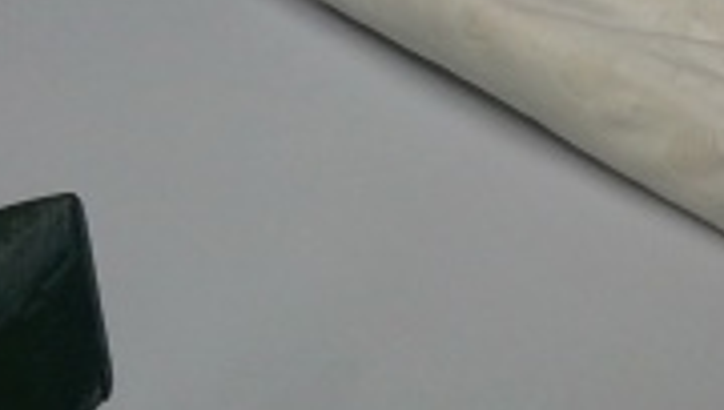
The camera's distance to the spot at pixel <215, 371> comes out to 22 centimetres.
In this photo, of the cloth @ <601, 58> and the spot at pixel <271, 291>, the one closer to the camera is the spot at pixel <271, 291>.
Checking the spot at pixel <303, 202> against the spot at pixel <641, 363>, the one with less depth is the spot at pixel <641, 363>.
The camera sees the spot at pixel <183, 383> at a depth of 21 centimetres.
